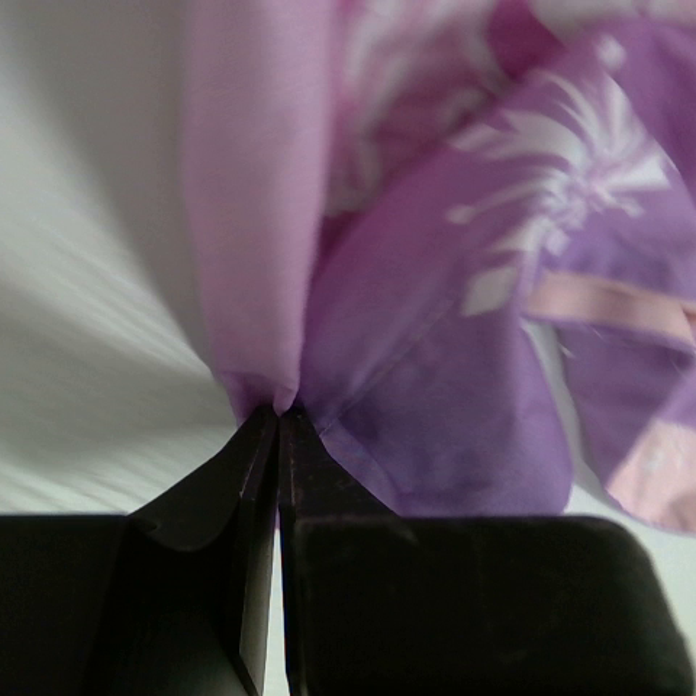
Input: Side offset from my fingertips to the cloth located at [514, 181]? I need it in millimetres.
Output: Estimate: 62 millimetres to the right.
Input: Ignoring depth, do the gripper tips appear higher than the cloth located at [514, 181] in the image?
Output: No.
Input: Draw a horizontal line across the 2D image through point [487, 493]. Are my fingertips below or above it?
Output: The fingertips appear above point [487, 493] in the 2D image.
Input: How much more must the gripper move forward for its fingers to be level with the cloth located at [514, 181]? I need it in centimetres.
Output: Roughly 4.6 centimetres.
